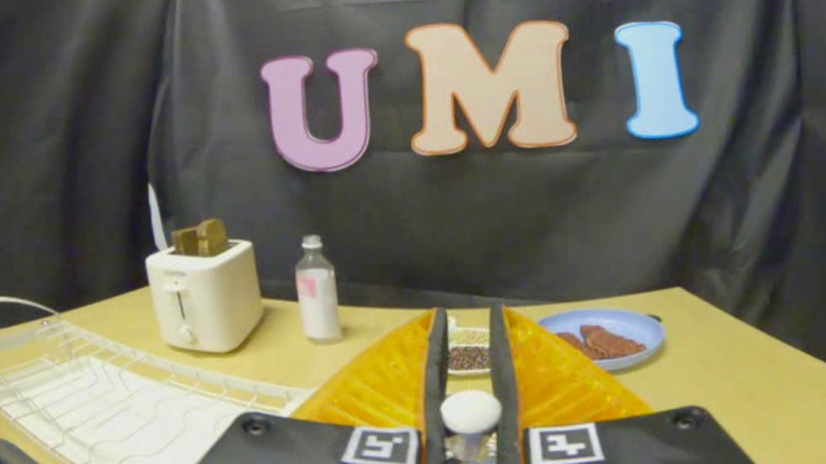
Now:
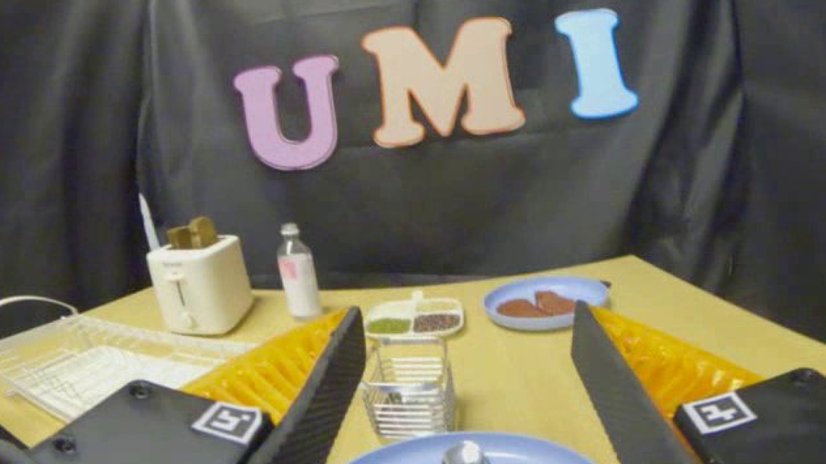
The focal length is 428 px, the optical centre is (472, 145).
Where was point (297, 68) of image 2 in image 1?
[331, 61]
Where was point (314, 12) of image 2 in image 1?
[354, 2]
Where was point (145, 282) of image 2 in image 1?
[141, 284]
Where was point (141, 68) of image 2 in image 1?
[162, 50]
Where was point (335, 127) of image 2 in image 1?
[368, 128]
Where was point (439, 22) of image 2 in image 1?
[491, 23]
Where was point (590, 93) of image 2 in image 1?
[647, 111]
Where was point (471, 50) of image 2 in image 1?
[523, 55]
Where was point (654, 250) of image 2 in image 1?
[698, 282]
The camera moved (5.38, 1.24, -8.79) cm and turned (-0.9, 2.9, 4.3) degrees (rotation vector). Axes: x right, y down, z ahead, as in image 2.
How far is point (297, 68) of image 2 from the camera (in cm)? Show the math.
Same point in image 1: (331, 61)
Lens distortion: too large to triangulate
Depth by eye: about 103.5 cm
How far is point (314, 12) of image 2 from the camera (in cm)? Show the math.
Same point in image 1: (354, 2)
Lens distortion: too large to triangulate
Depth by eye: about 104.2 cm
